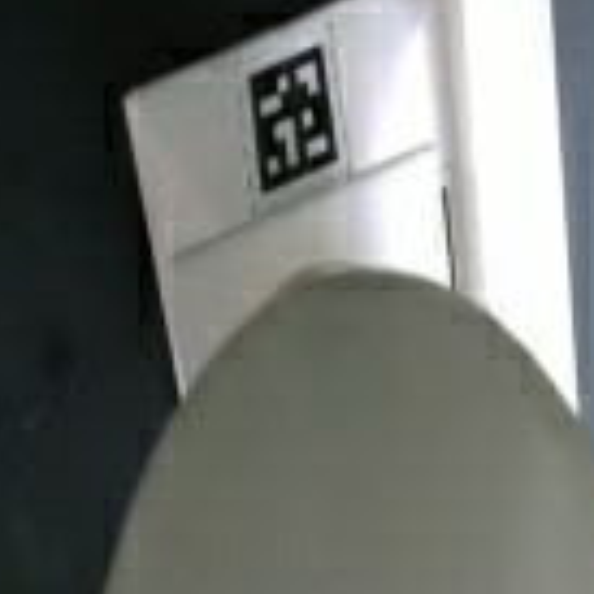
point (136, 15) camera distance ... 7.5 in
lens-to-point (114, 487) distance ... 8.4 in
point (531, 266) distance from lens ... 6.8 in
